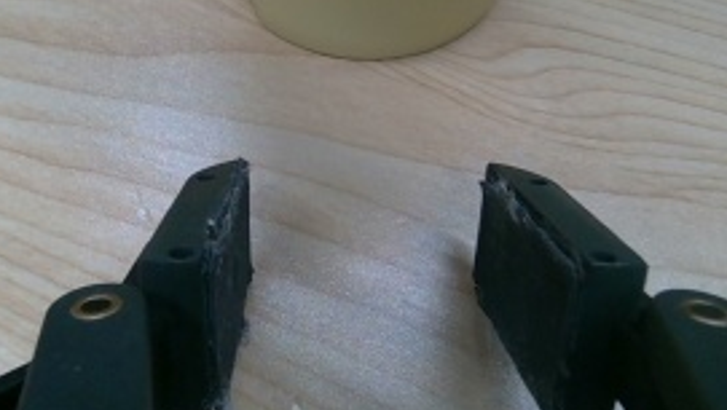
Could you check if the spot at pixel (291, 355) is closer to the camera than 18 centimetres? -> yep
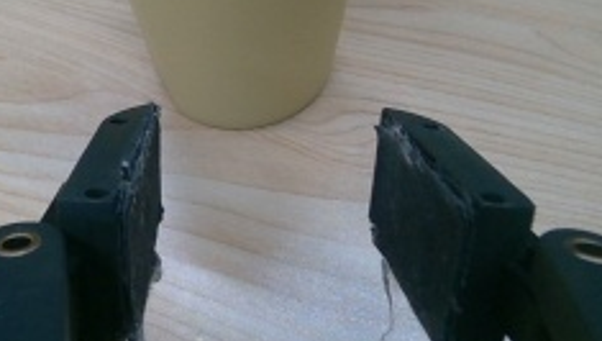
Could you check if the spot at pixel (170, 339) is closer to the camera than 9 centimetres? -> nope
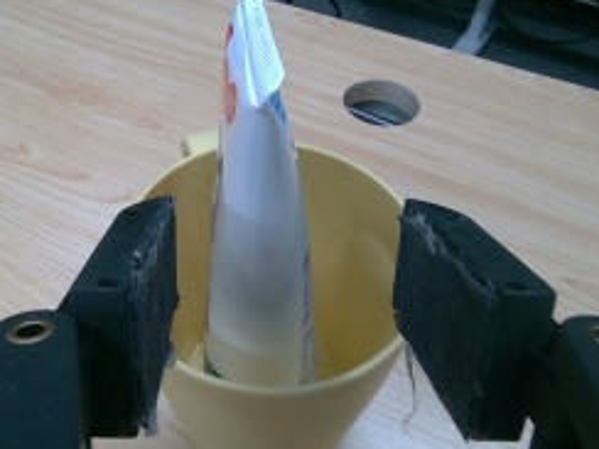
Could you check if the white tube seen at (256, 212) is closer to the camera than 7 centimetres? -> nope
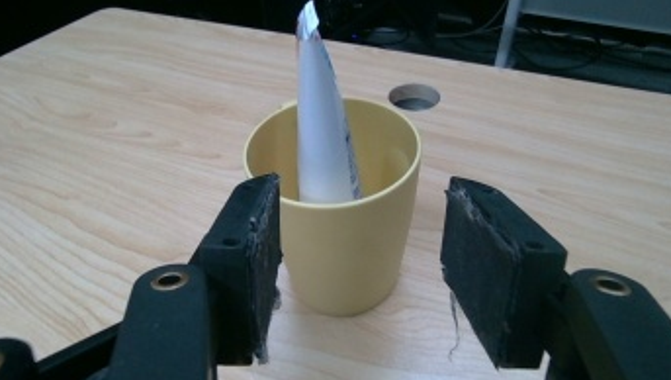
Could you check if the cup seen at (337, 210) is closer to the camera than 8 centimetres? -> nope
